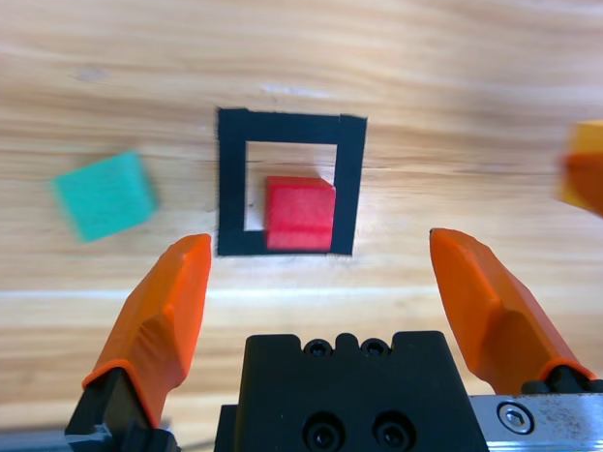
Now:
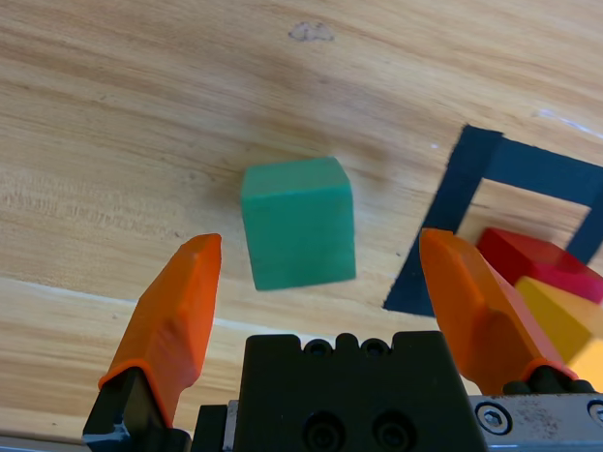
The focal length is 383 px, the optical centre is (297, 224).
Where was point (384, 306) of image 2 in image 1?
[219, 252]
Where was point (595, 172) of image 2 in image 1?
[327, 120]
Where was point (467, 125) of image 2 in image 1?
[219, 108]
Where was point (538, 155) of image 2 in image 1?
[279, 117]
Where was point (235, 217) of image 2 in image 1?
hidden
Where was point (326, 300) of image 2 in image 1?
hidden
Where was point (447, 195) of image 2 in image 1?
[227, 159]
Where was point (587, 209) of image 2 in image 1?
[334, 146]
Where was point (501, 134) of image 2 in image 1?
[246, 109]
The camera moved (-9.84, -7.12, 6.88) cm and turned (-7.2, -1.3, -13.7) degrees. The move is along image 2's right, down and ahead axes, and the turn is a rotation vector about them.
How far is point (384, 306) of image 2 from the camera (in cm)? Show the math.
Match in image 1: (219, 252)
Lens distortion: small
Corrected for the turn = (219, 252) rotated by (7.2, 1.3, 13.7) degrees = (229, 186)
Shift in x = 229 - 384 = -155 px
Pixels from centre = 229 - 297 = -68 px
Depth = (focal length · move right - pixels from centre · move ahead) / shift = (383 · (-9.84) - (-68) · 6.88) / (-155) = (-3768.72 - (-467.84)) / (-155) = -3300.88 / (-155) = 21.3 cm
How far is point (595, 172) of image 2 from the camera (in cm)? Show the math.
Match in image 1: (327, 120)
Lens distortion: small
Corrected for the turn = (327, 120) rotated by (7.2, 1.3, 13.7) degrees = (368, 78)
Shift in x = 368 - 595 = -227 px
Pixels from centre = 368 - 297 = 71 px
Depth = (focal length · move right - pixels from centre · move ahead) / shift = (383 · (-9.84) - 71 · 6.88) / (-227) = (-3768.72 - 488.48) / (-227) = -4257.2 / (-227) = 18.8 cm
